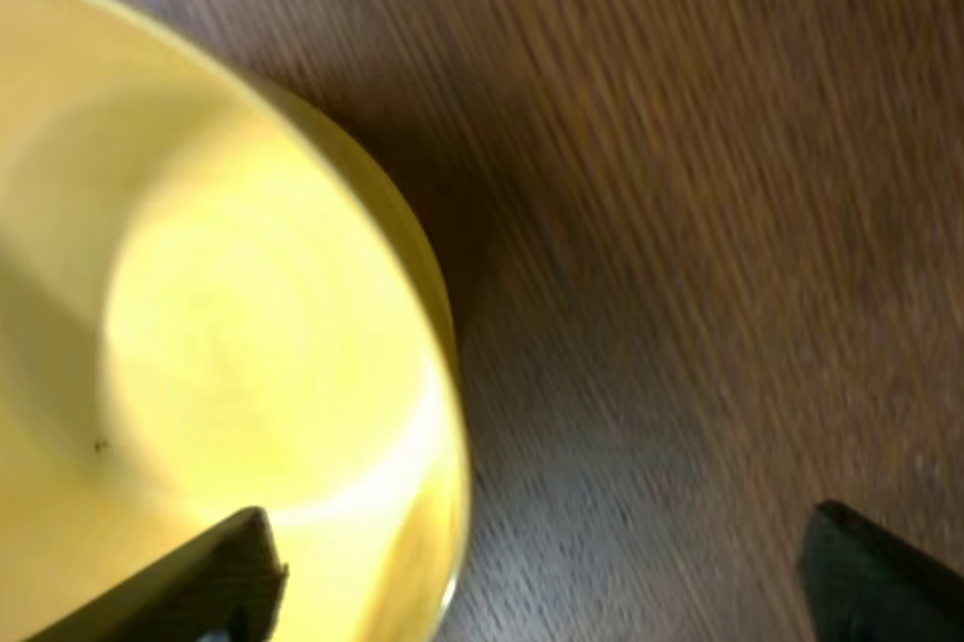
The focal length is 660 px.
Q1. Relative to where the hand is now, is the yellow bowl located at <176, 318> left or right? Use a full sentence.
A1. With the gripper as reference, the yellow bowl located at <176, 318> sits to the left.

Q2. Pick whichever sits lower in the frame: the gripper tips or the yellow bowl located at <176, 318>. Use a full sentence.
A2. In the frame, the gripper tips appear lower than the yellow bowl located at <176, 318>.

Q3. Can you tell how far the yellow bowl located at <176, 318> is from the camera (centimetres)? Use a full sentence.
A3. The depth of the yellow bowl located at <176, 318> is 12.4 centimetres.

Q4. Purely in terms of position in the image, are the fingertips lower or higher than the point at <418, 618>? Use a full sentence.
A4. In the image, the fingertips appear higher than the point at <418, 618>.

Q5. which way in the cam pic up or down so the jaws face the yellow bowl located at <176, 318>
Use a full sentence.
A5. For the fingers to point right at the yellow bowl located at <176, 318>, the wrist-cam view says move up.

